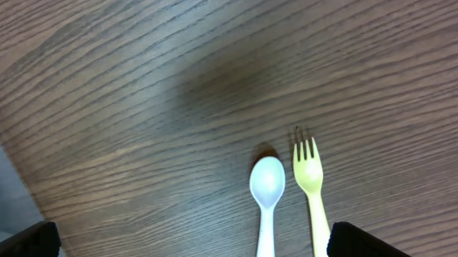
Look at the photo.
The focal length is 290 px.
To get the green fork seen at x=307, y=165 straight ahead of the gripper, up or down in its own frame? Down
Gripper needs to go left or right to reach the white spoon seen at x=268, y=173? Right
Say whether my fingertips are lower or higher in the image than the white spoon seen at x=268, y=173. Lower
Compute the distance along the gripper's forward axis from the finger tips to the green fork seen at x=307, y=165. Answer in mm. 151 mm
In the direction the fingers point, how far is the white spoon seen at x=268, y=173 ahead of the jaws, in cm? 14.9 cm
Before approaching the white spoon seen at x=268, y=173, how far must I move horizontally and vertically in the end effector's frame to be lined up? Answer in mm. 71 mm right; 69 mm down
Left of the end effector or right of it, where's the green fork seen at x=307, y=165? Right
